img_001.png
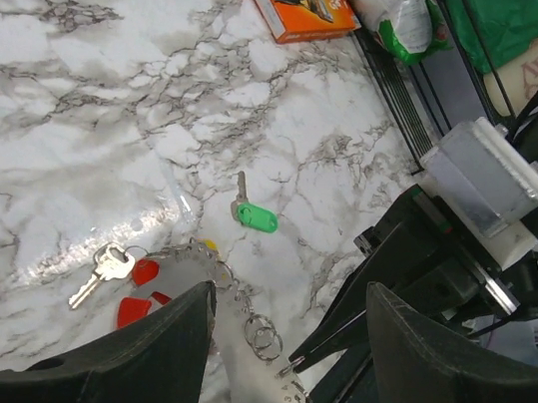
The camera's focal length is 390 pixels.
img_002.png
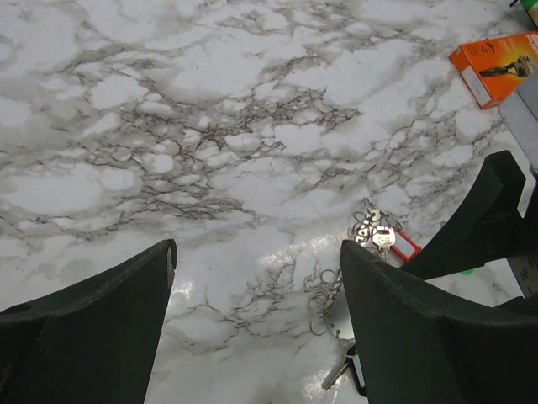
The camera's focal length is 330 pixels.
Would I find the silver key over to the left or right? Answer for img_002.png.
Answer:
right
